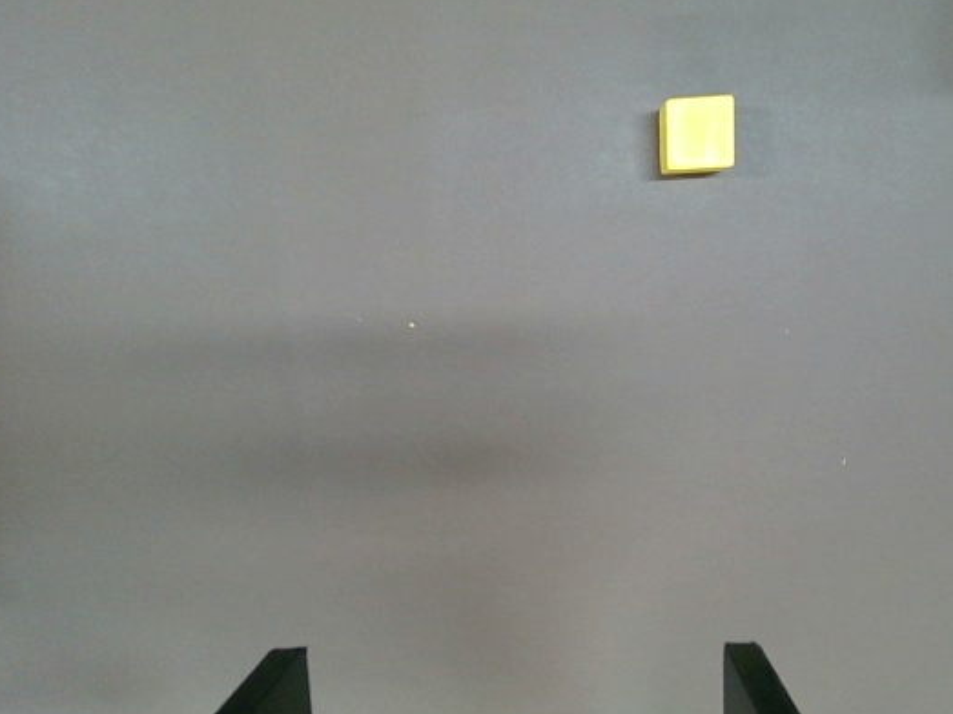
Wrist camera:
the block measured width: 5.5 cm
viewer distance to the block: 51.2 cm
